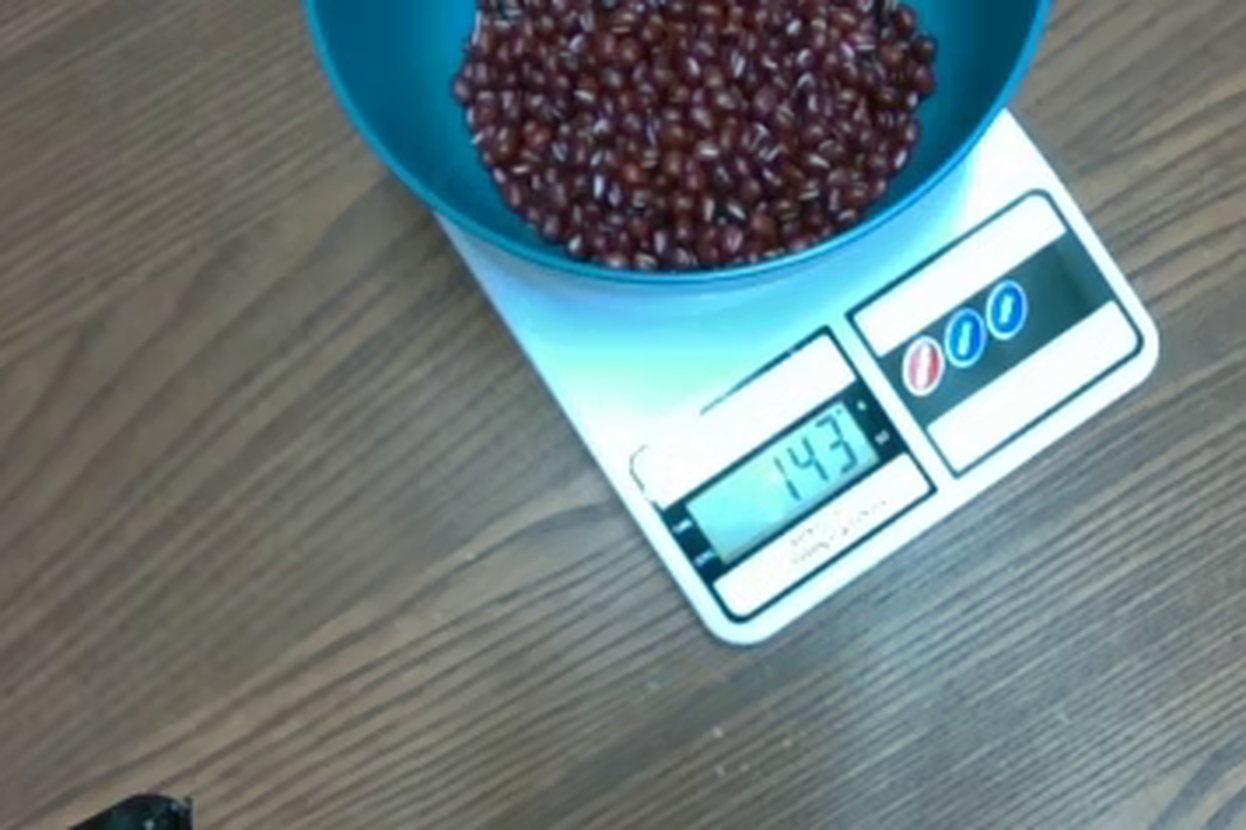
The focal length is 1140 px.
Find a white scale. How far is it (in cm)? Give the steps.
Pixel: (806, 404)
Edges: (589, 443), (1034, 152)
Span in pixels = sqrt((1034 - 589)^2 + (443 - 152)^2) = 532 px
Physical span: about 15.0 cm
Depth = focal length * physical span / span in pixels = 1140 * 15.0 / 532 = 32.1 cm
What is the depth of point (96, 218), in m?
0.346
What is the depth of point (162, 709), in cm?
32.4
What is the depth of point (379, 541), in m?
0.331
